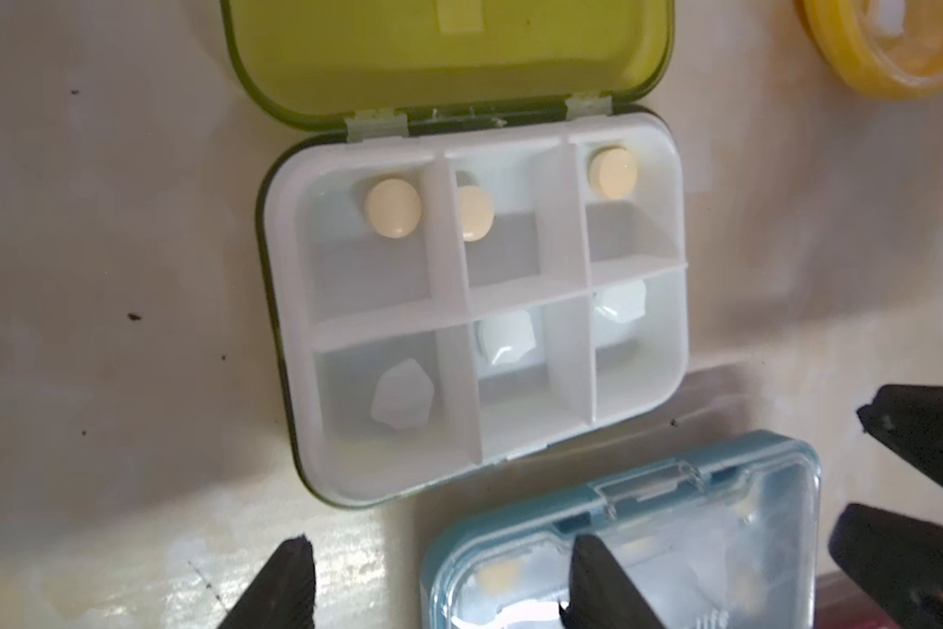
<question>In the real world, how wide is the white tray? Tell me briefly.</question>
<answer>Side to side, the width of the white tray is about 65 millimetres.</answer>
